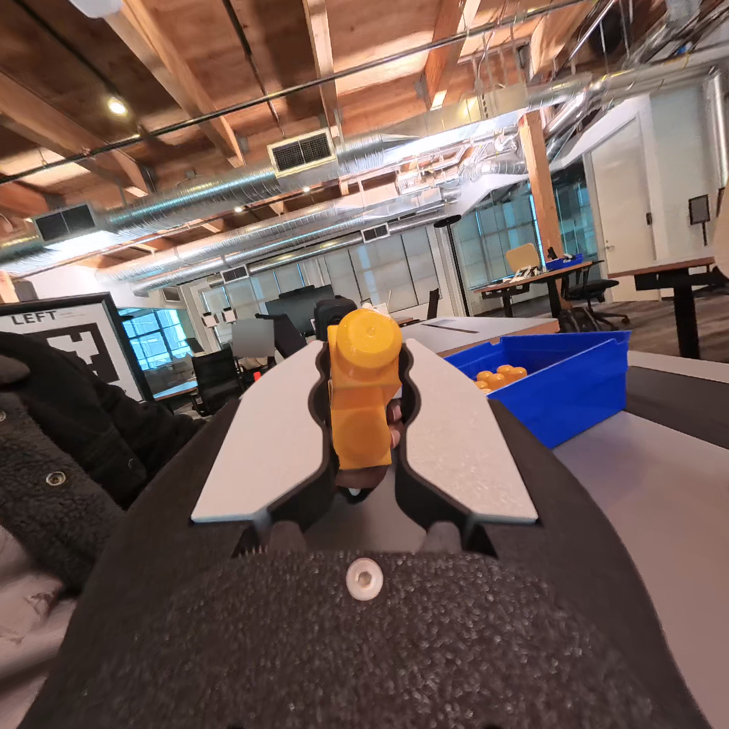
* **how much farther pixel [7, 330] is than pixel [402, 356]:** 52 centimetres
* **the blue bin seen at [560, 378] z distance from camera:** 34 centimetres
* **more distant: pixel [721, 442] or pixel [88, 23]:** pixel [88, 23]
* **pixel [402, 356] / the blue bin seen at [560, 378] distance:** 30 centimetres
* **pixel [8, 387] camera distance:** 30 centimetres
* **nearer the camera, pixel [61, 436] or pixel [541, 268]:** pixel [61, 436]
* **pixel [541, 268] / pixel [61, 436] distance:** 377 centimetres
